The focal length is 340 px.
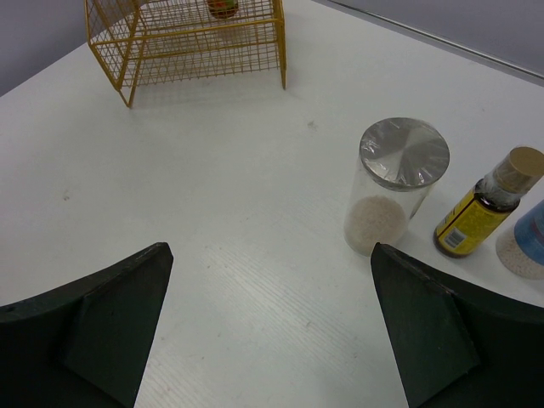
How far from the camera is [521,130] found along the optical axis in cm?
44.2

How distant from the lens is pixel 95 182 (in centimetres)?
46.2

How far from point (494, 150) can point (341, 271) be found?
0.265m

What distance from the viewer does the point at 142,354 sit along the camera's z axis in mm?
117

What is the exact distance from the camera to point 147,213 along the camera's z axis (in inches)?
16.85

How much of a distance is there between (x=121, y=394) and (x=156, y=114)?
479mm

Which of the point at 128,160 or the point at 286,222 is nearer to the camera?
the point at 286,222

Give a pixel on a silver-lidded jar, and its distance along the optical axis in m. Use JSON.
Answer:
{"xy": [399, 183], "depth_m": 0.246}

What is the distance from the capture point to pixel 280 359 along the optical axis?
32.9 cm

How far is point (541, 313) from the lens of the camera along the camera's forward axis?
0.072 metres

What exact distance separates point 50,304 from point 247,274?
0.305 metres

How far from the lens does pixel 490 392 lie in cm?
6.9

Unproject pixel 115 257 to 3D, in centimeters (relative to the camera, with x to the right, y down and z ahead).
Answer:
(-18.5, 6.6, 40.1)

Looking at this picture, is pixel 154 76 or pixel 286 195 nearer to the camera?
pixel 286 195

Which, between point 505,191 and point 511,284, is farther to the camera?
point 511,284

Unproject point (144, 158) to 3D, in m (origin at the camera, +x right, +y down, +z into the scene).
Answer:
(-0.176, -0.063, 0.475)

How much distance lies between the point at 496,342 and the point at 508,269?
14.17 inches

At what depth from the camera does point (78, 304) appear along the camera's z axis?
0.264 ft

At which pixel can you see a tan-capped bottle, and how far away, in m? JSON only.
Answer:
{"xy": [491, 204], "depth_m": 0.279}

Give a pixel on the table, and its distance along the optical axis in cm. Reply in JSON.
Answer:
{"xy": [270, 251], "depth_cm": 38.8}
